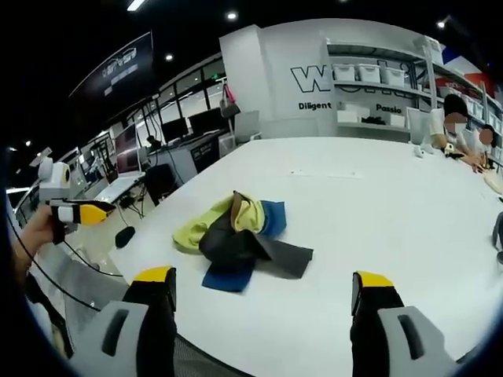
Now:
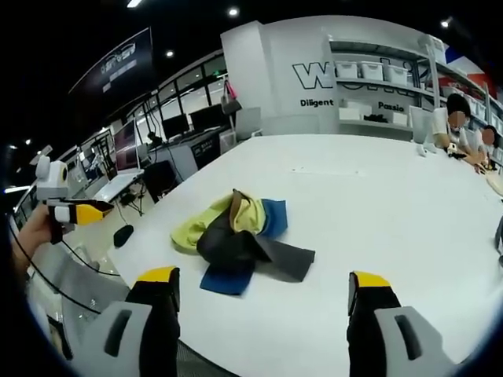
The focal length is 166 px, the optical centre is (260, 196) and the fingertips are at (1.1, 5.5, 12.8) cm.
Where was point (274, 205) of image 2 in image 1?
[273, 206]
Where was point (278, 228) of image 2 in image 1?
[277, 228]
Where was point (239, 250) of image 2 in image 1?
[240, 249]
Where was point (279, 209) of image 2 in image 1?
[278, 210]
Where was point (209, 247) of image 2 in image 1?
[210, 247]
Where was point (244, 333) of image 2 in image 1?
[245, 328]
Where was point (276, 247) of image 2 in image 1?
[276, 246]
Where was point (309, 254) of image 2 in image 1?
[307, 252]
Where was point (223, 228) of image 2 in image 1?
[224, 229]
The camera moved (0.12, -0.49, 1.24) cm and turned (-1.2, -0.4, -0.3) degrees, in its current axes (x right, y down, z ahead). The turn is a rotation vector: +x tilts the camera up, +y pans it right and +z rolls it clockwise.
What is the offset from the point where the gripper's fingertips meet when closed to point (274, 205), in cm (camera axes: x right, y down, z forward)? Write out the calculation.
Match in image 1: (273, 206)
Lens distortion: small
With the camera's turn undone = (273, 206) rotated by (1.2, 0.4, 0.3) degrees = (274, 203)
Shift in y = 203 - 205 = -2 px, too small to triangulate
Depth ≈ 37.7 cm
Right of the camera = (x - centre x) · depth / focal length = (274 - 260) · 37.7 / 166 = 3.2 cm
Down from the camera = (y - centre y) · depth / focal length = (205 - 196) · 37.7 / 166 = 2.0 cm
Offset = (right, down, depth) - fingertips = (3.2, 2.0, 37.7) - (1.1, 5.5, 12.8) = (2.1, -3.5, 24.9) cm
Between the fingers? no
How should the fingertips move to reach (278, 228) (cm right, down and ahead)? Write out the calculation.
Match in image 1: (277, 228)
Lens distortion: small
With the camera's turn undone = (277, 228) rotated by (1.2, 0.4, 0.3) degrees = (278, 225)
Shift in y = 225 - 228 = -3 px, too small to triangulate
Depth ≈ 33.1 cm
Right of the camera ≈ 3.6 cm
Down from the camera ≈ 6.7 cm
Offset = (right, down, depth) - fingertips = (3.6, 6.7, 33.1) - (1.1, 5.5, 12.8) = (2.5, 1.2, 20.3) cm
Between the fingers? no
